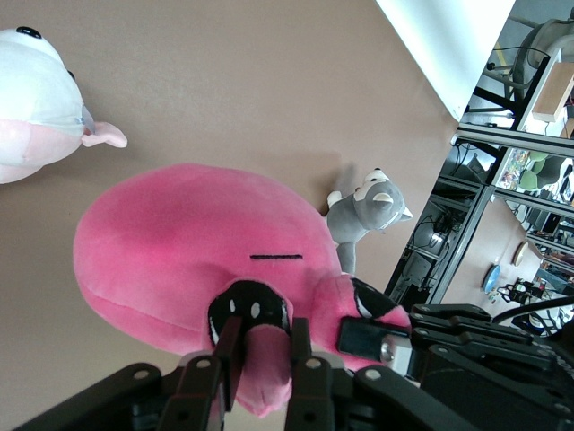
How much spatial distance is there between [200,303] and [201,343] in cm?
2.0

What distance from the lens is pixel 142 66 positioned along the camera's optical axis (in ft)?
1.50

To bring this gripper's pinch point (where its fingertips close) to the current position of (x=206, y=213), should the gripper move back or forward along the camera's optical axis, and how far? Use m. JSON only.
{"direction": "forward", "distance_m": 0.031}

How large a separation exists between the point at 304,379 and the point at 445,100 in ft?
3.55

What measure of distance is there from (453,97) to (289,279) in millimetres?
1046

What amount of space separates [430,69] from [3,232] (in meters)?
0.95

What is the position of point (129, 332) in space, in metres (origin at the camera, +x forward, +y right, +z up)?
(0.178, -0.083, -0.058)

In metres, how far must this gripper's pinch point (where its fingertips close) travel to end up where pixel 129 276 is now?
0.08

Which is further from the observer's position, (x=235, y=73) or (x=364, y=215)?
(x=364, y=215)

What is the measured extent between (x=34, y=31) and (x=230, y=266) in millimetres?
263

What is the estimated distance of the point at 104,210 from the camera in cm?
19.1

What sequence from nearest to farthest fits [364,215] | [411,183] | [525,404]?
[525,404] → [364,215] → [411,183]

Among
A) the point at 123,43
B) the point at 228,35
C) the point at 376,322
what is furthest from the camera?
the point at 228,35

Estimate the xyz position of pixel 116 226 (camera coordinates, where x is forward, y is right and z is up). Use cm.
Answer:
(18.4, -9.3, -0.4)

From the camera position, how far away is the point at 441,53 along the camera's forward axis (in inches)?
35.71

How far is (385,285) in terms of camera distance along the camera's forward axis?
1.19 meters

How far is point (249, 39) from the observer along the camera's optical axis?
0.55 meters

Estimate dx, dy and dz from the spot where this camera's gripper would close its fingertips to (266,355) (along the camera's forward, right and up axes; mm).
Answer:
(-22, 1, 7)

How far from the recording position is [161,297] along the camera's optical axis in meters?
0.17

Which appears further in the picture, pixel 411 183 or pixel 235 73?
pixel 411 183

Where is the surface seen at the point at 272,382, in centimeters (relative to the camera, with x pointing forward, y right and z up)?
(13.7, -0.7, -6.4)

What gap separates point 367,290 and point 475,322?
0.282 feet

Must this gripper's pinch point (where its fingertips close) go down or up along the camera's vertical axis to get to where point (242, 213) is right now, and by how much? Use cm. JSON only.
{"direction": "up", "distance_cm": 6.6}

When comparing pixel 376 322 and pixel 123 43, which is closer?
pixel 376 322

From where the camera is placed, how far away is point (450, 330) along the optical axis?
23.4 cm

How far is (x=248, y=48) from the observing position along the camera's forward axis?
0.55 meters

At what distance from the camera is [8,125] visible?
10.30 inches
